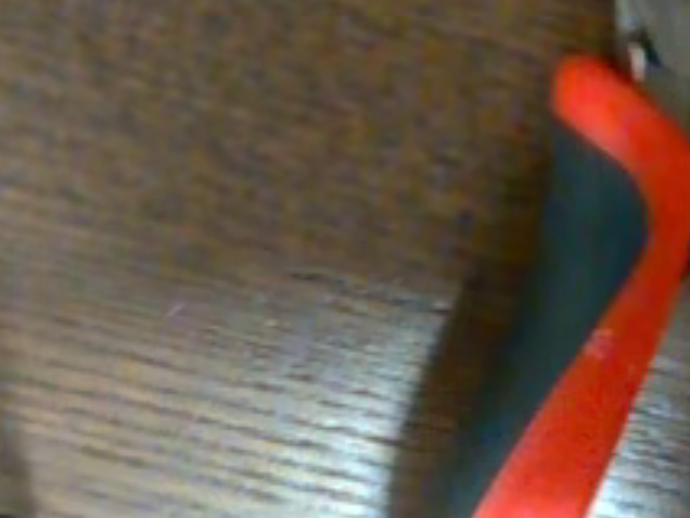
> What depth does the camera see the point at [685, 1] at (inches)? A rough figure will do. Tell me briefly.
The point at [685, 1] is at a depth of 3 inches.
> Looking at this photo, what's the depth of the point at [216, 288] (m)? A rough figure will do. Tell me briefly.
From the viewpoint of this photo, the point at [216, 288] is 0.09 metres away.
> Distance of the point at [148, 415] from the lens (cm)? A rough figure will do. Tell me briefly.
The point at [148, 415] is at a depth of 10 centimetres.
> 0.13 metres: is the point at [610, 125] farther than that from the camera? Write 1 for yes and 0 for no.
0
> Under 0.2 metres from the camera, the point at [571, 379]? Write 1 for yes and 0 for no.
1
